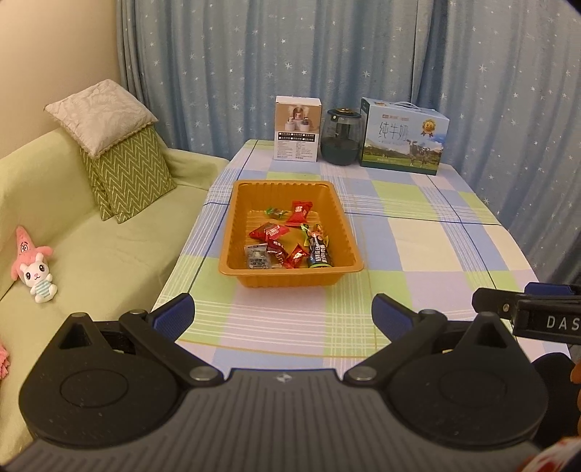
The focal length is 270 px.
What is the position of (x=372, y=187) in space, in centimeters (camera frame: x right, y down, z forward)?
(24.2, -11.8, 71.4)

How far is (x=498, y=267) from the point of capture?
47.3cm

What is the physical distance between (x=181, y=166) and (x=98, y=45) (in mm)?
939

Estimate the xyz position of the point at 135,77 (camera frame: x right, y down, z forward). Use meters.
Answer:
(-0.844, -0.863, 1.195)

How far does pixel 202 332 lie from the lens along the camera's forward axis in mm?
365

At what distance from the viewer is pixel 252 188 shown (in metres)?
0.58

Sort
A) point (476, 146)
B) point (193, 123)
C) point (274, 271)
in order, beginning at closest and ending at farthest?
point (274, 271), point (476, 146), point (193, 123)

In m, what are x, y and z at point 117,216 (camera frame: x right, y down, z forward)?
(-0.771, -0.064, 1.089)

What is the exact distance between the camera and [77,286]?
77.8 cm

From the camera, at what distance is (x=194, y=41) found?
104.2 centimetres

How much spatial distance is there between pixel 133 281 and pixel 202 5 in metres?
1.27

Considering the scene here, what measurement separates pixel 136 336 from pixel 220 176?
0.69m

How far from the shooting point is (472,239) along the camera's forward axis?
0.55 m

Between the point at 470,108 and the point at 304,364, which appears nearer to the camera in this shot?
the point at 304,364

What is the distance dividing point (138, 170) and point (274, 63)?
77.3cm

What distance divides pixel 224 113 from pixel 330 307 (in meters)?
1.14

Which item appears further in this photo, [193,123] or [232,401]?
[193,123]

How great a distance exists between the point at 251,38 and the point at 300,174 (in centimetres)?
72.0

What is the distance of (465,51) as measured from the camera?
65.9 cm

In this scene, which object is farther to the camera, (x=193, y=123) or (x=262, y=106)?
(x=193, y=123)

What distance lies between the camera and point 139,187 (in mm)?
1128

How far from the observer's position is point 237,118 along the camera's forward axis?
3.932ft

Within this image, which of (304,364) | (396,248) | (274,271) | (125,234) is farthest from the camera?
(125,234)
